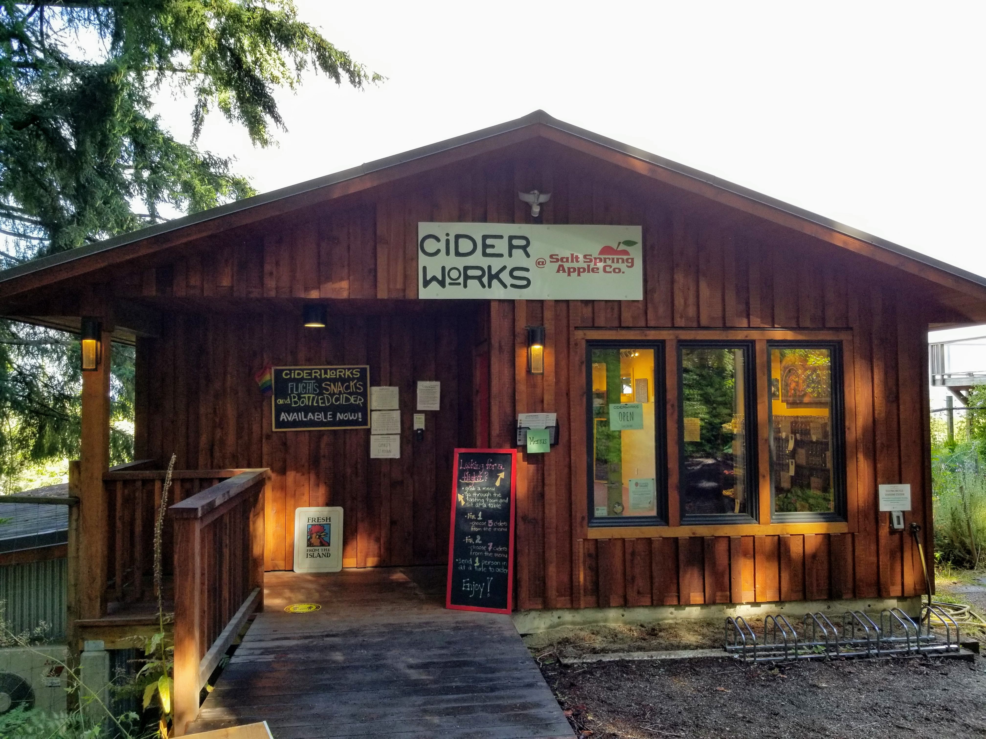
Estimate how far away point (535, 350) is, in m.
5.840
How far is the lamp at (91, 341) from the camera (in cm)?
537.0
